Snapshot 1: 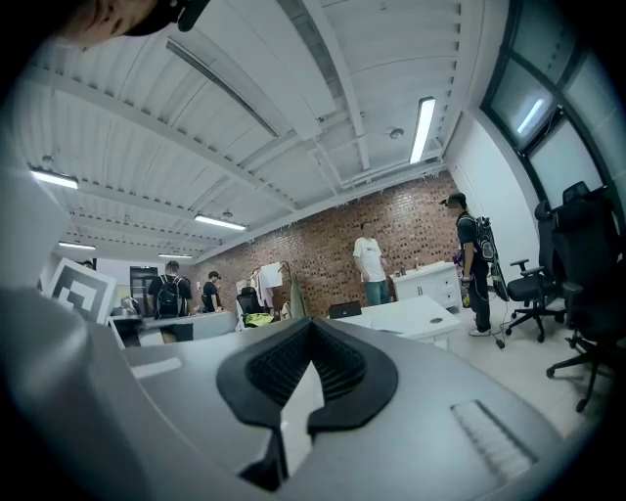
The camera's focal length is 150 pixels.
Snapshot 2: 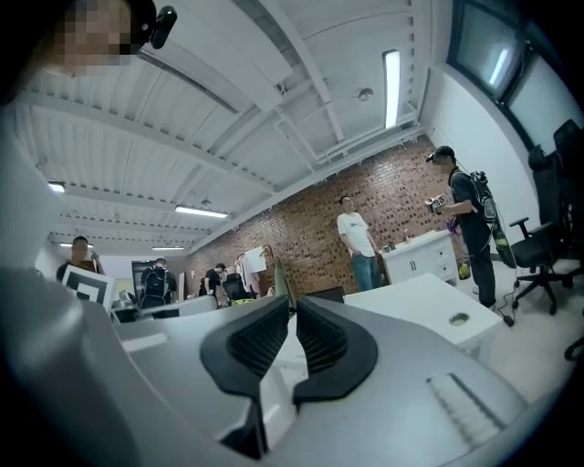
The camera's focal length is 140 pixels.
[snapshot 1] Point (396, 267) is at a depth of 8.0 ft.
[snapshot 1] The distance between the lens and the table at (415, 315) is 2.3 ft.
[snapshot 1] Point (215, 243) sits 14.5 ft from the camera.
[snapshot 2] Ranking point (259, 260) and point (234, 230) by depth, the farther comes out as point (234, 230).
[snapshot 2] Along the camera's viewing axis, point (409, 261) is 4.8 ft out.
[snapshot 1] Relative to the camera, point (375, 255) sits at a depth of 7.1 ft.
